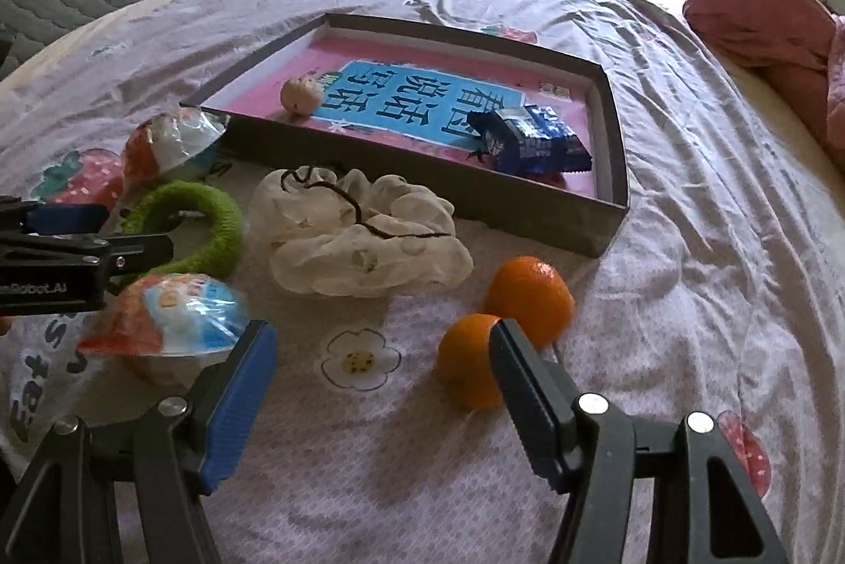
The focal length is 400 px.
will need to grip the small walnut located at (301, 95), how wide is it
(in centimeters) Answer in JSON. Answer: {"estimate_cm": 3.2}
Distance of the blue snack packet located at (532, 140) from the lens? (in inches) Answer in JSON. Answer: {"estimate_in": 8.5}
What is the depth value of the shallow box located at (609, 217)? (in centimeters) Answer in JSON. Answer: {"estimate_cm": 18.2}
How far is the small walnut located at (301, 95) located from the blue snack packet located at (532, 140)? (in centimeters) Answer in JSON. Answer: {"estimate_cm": 16.0}
